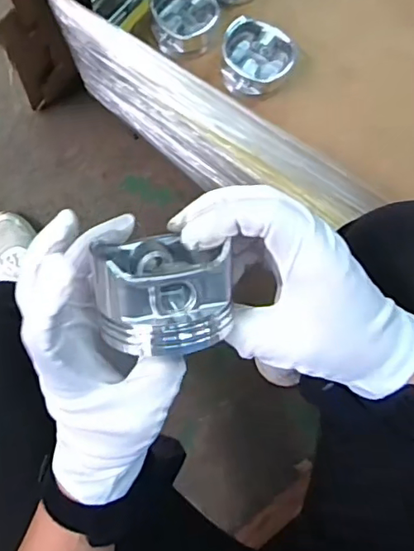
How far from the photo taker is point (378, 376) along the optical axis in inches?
12.26

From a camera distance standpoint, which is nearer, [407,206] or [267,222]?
[267,222]

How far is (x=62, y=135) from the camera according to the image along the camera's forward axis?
0.863 m

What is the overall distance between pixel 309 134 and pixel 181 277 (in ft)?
1.345

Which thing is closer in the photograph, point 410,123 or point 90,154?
point 410,123

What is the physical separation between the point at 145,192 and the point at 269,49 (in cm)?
34.1

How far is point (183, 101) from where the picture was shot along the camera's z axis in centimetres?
52.0

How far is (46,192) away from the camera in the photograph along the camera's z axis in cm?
85.5

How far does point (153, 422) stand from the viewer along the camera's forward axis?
29.1cm

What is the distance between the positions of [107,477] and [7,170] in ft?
2.150

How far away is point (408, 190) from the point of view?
62.2 cm

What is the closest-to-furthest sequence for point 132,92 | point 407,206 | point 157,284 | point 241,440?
1. point 157,284
2. point 407,206
3. point 132,92
4. point 241,440

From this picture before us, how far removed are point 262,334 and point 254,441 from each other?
529 millimetres

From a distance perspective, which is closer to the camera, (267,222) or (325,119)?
(267,222)

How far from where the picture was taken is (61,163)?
862 mm

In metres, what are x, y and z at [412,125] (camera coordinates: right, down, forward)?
(0.225, -0.166, 0.618)

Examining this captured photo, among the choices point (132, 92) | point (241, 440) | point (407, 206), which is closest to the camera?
point (407, 206)

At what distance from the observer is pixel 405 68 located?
2.020 ft

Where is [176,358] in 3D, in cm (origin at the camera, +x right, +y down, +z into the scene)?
(-1.7, 4.5, 29.8)

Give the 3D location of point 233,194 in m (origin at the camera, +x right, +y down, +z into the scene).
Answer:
(0.014, -0.045, 0.301)

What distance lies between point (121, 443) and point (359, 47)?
518 mm

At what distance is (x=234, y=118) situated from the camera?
1.628ft

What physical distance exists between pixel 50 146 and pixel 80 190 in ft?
0.291
